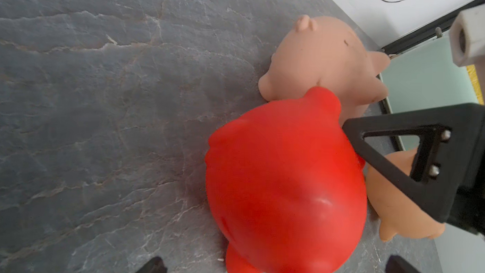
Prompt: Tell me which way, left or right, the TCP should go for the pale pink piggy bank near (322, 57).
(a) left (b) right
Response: b

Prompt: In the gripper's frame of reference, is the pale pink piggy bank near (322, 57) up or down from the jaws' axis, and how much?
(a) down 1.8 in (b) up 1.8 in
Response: b

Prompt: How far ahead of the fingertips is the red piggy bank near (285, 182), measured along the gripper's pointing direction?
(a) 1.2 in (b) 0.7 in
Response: a

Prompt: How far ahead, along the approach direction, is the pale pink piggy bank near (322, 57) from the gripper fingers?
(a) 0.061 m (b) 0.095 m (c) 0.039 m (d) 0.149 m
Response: d

